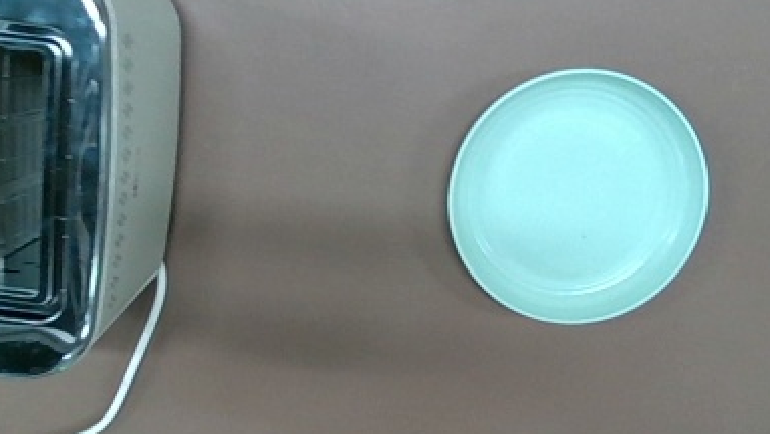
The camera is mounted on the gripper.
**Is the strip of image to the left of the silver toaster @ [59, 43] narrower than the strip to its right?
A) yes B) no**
A

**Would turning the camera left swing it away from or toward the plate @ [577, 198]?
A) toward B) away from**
B

